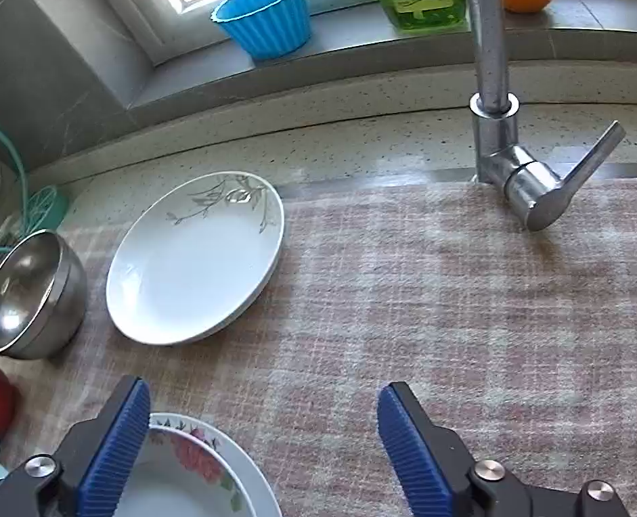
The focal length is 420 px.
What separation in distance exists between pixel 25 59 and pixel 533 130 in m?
0.63

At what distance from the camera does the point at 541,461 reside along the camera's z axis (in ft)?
0.66

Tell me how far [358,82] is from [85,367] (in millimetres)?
404

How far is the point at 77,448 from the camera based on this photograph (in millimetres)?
74

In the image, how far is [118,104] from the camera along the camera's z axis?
49.3cm

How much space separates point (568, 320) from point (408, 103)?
28.8 centimetres

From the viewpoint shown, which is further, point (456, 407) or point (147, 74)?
point (147, 74)

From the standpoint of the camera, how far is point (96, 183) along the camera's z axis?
1.938 feet

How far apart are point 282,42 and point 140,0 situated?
0.25 m

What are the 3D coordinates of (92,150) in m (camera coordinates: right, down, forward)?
(-0.344, -0.173, 0.563)

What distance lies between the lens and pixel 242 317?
0.32 m

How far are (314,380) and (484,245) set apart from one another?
155 mm

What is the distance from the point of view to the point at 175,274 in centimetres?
37.3

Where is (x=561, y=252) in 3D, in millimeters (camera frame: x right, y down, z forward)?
(178, -7, 266)

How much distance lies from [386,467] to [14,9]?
0.61 m

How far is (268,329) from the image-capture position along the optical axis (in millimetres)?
308

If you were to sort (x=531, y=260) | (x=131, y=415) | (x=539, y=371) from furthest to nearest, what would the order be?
(x=531, y=260) → (x=539, y=371) → (x=131, y=415)

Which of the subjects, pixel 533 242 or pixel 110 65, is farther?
pixel 110 65

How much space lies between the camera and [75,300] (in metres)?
0.35

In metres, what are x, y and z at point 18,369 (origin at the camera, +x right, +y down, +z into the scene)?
(-0.345, 0.129, 0.380)

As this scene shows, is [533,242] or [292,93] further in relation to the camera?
[292,93]

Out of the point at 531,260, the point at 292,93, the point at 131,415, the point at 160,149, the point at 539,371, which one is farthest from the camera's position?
the point at 160,149

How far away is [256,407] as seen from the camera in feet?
0.91
